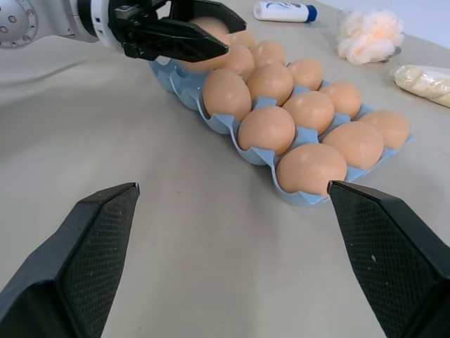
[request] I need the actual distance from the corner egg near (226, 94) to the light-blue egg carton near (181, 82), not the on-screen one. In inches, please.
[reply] 2.3 in
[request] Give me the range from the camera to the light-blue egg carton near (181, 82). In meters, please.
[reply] 0.272 m
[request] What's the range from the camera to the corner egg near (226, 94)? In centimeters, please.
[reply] 23.8 cm
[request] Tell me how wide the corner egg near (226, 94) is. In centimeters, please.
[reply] 4.2 cm
